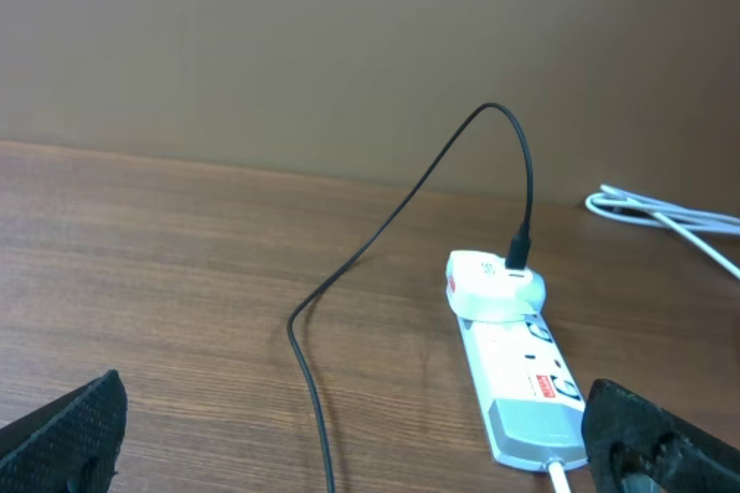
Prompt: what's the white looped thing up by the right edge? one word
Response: Cable

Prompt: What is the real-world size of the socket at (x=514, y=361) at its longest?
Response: 15.2 centimeters.

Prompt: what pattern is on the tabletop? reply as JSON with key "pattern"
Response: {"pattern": "wood grain"}

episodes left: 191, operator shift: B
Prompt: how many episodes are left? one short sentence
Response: There are 191 episodes left.

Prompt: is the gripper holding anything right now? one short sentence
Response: No, the jaws are open with nothing held between them.

